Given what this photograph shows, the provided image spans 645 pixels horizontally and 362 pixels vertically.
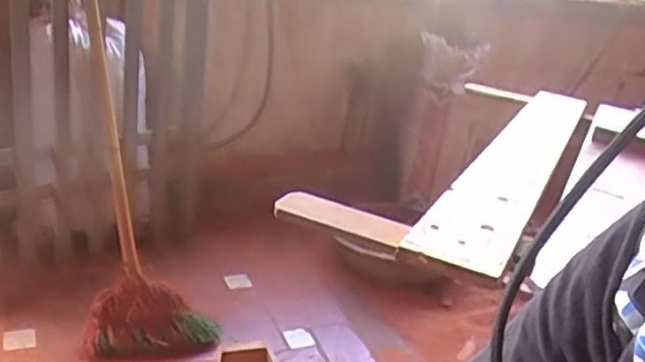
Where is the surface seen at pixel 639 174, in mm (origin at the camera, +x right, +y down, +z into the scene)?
(463, -10, 959)

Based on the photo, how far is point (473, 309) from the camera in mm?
2015

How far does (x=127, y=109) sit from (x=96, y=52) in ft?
0.707

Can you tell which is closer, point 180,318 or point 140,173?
point 180,318

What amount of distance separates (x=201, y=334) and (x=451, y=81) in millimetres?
1467

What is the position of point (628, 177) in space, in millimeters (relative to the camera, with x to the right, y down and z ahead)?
(447, -6, 958)

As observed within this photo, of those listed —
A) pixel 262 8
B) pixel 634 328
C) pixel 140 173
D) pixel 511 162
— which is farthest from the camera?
pixel 262 8

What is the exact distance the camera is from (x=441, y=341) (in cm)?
186.5

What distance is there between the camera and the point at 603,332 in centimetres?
26.4

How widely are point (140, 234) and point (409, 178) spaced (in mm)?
1088

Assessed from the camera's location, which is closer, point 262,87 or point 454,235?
point 454,235

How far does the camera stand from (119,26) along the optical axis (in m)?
2.089

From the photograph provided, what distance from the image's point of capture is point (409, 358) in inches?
69.62

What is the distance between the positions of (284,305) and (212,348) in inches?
14.81

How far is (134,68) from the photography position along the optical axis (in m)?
2.028

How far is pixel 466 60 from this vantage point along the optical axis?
8.654ft

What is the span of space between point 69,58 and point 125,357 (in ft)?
2.882

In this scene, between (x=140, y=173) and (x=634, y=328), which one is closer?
(x=634, y=328)

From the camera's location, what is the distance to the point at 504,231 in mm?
704

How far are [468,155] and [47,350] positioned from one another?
5.439 ft

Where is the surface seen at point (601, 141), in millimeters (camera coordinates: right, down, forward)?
(467, -66, 1098)

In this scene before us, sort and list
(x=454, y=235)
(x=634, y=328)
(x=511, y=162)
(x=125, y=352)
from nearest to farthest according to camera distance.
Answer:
(x=634, y=328) < (x=454, y=235) < (x=511, y=162) < (x=125, y=352)

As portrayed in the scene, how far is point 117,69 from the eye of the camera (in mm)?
2075
